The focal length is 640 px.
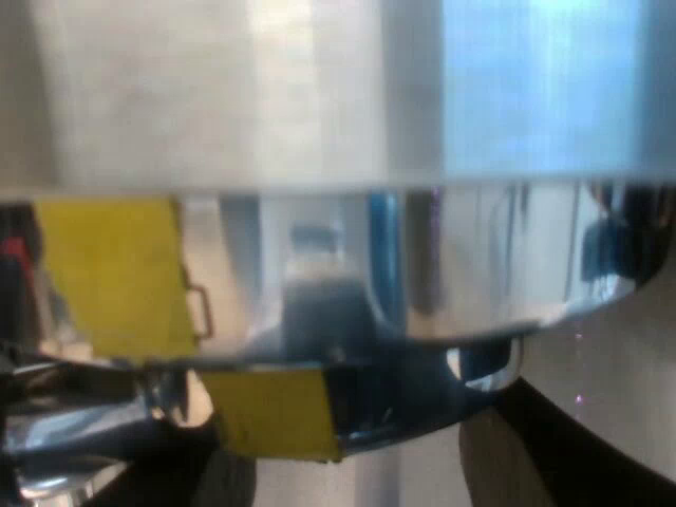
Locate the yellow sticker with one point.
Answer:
[269,412]

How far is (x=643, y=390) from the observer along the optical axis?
0.522 feet

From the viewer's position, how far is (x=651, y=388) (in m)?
0.158

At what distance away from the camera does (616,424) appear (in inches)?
6.42

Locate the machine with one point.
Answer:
[423,275]

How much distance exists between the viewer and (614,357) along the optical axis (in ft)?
0.525
